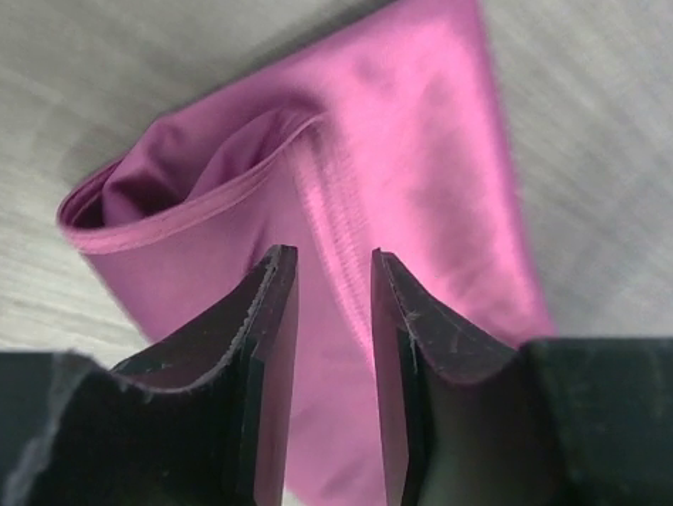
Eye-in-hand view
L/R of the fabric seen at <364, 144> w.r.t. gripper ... Right
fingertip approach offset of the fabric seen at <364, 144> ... 6 centimetres
